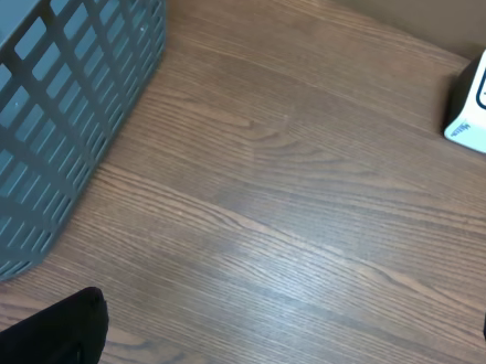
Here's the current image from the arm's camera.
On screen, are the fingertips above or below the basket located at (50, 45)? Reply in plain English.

The fingertips appear below the basket located at (50, 45) in the image.

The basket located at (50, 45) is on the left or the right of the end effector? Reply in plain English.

To grasp the basket located at (50, 45), the jaws have to slide left.

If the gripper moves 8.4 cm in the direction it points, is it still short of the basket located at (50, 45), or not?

yes

